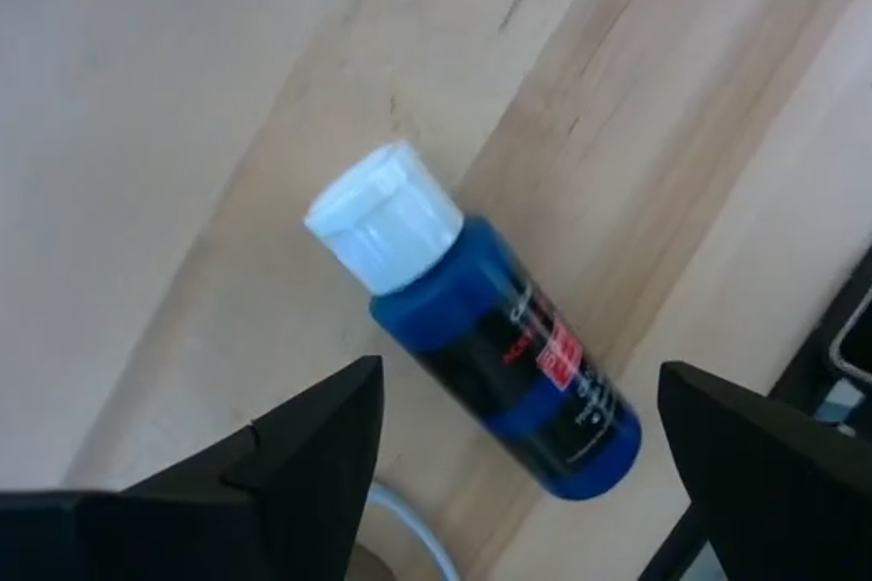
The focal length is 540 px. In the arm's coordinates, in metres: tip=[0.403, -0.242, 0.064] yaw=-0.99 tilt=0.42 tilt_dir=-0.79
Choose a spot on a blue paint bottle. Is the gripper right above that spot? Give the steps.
Blue paint bottle: pixel (504, 366)
Where the gripper would land: (524, 380)
Gap right in the image ~ -0.006 m
Gap up in the image ~ 0.006 m
Image right, in the arm's axes = (cos(yaw), sin(yaw)) = (cos(-0.99), sin(-0.99)) = (0.549, -0.836)
Image up, in the arm's axes = (-sin(yaw), cos(yaw)) = (0.836, 0.549)
Move = gap right * image right + gap up * image up = -0.006 * (0.549, -0.836) + 0.006 * (0.836, 0.549) = (0.002, 0.008) m
New position = tip + move = (0.403, -0.242) + (0.002, 0.008) = (0.405, -0.234) m
Length of the move = sqrt(0.002**2 + 0.008**2) = 0.008 m
Lined up (within 0.02 m)? 0.008 < 0.02, so yes
